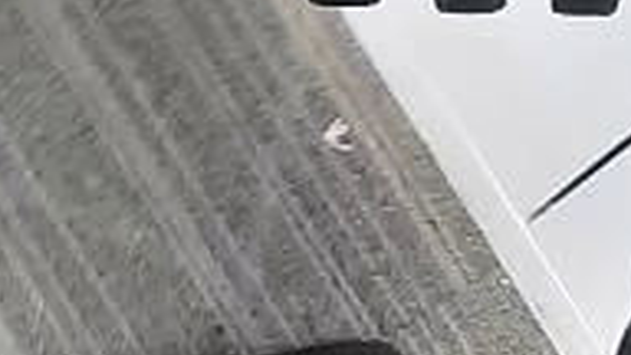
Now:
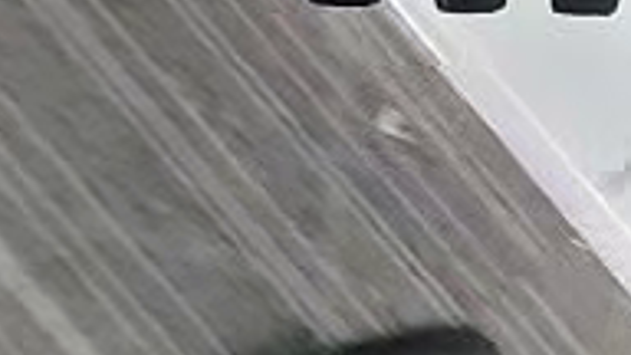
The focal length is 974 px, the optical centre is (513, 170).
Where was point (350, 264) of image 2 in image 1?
[272, 267]
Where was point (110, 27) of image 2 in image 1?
[73, 2]
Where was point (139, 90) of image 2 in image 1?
[92, 66]
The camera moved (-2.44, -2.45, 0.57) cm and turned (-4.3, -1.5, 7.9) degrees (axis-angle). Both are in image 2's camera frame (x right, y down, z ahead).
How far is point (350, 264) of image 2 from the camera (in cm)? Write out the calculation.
Match in image 1: (272, 267)
Lens distortion: small
With the camera's turn undone = (272, 267) rotated by (4.3, 1.5, -7.9) degrees = (311, 223)
Parallax in y = 223 - 264 = -41 px
Pixels from centre = 223 - 170 = 53 px
Depth = (focal length * move down - pixels from centre * move ahead) / parallax = (974 * (-2.45) - 53 * 0.57) / (-41) = (-2386.3 - 30.21) / (-41) = -2416.51 / (-41) = 58.9 cm
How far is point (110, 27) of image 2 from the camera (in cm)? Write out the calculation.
Match in image 1: (73, 2)
Lens distortion: small
With the camera's turn undone = (73, 2) rotated by (4.3, 1.5, -7.9) degrees = (74, -11)
Parallax in y = -11 - 27 = -38 px
Pixels from centre = -11 - 170 = -181 px
Depth = (focal length * move down - pixels from centre * move ahead) / parallax = (974 * (-2.45) - (-181) * 0.57) / (-38) = (-2386.3 - (-103.17)) / (-38) = -2283.13 / (-38) = 60.1 cm
